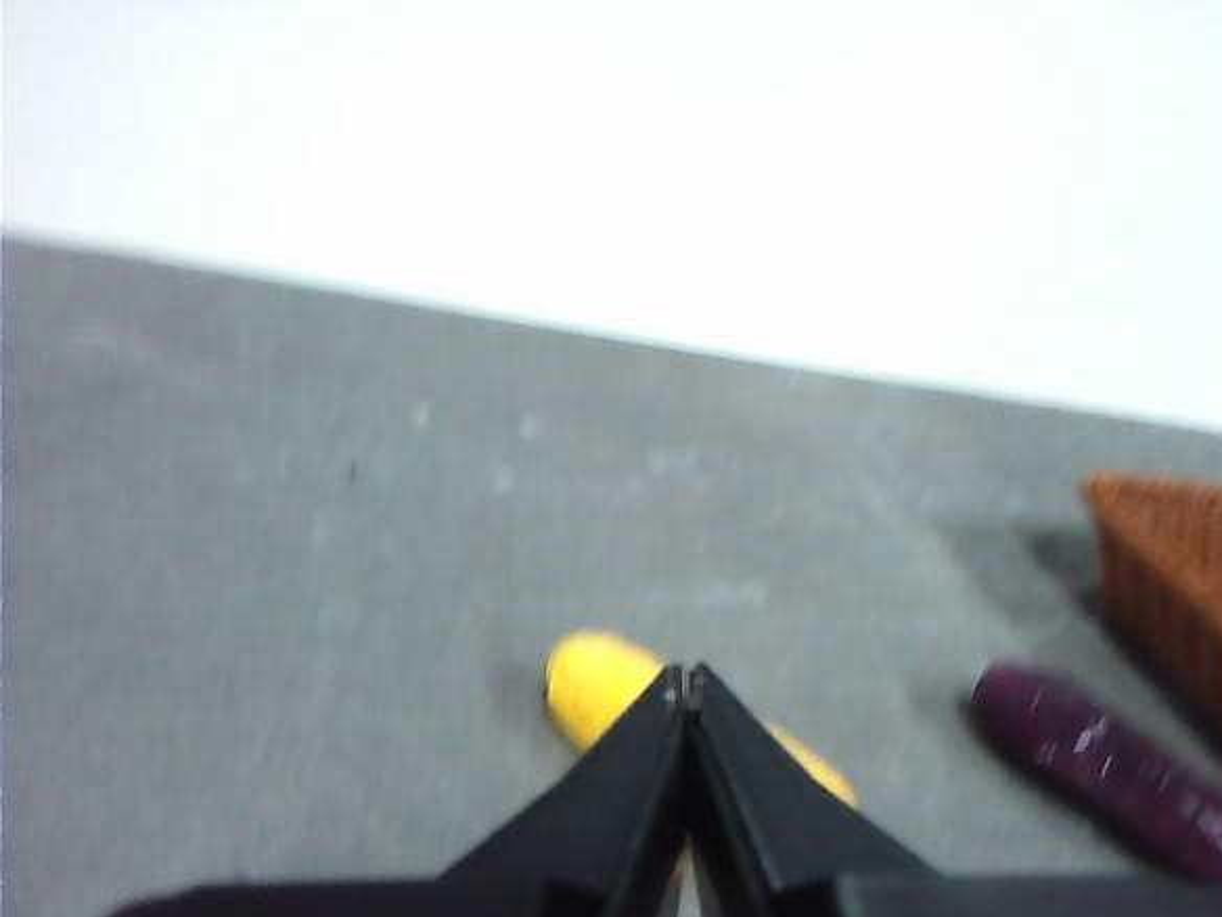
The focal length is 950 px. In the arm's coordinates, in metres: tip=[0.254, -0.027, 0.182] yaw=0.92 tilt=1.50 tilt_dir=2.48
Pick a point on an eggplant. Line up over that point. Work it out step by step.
Eggplant: at (1141, 786)
Spot straight below the gripper: below the picture
Error right in the picture ≈ 0.209 m
Error up in the picture ≈ 0.179 m
Picture right, in the arm's axes = (cos(yaw), sin(yaw)) = (cos(0.92), sin(0.92)) = (0.606, 0.796)
Picture up, in the arm's axes = (-sin(yaw), cos(yaw)) = (-0.796, 0.606)
Move = error right × picture right + error up × picture up = 0.209 × (0.606, 0.796) + 0.179 × (-0.796, 0.606) = (-0.016, 0.275) m
New position = tip + move = (0.254, -0.027) + (-0.016, 0.275) = (0.238, 0.248) m
Distance to move = √((-0.016)² + 0.275²) = 0.275 m
Lined up to begin with (within 0.02 m)? 0.275 ≥ 0.02, so no
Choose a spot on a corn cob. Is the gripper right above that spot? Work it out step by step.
Corn cob: at (599, 681)
Spot straight below the gripper: below the picture
Error right in the picture ≈ -0.002 m
Error up in the picture ≈ 0.178 m
Picture right, in the arm's axes = (cos(yaw), sin(yaw)) = (cos(0.92), sin(0.92)) = (0.606, 0.796)
Picture up, in the arm's axes = (-sin(yaw), cos(yaw)) = (-0.796, 0.606)
Move = error right × picture right + error up × picture up = -0.002 × (0.606, 0.796) + 0.178 × (-0.796, 0.606) = (-0.143, 0.106) m
New position = tip + move = (0.254, -0.027) + (-0.143, 0.106) = (0.111, 0.079) m
Distance to move = √((-0.143)² + 0.106²) = 0.178 m
Lined up (within 0.02 m)? 0.178 ≥ 0.02, so no
